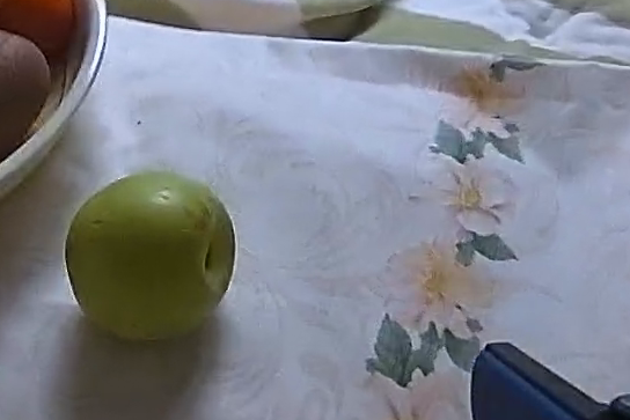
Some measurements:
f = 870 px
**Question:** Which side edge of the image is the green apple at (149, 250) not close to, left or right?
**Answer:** right

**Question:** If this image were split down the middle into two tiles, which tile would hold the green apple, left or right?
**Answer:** left

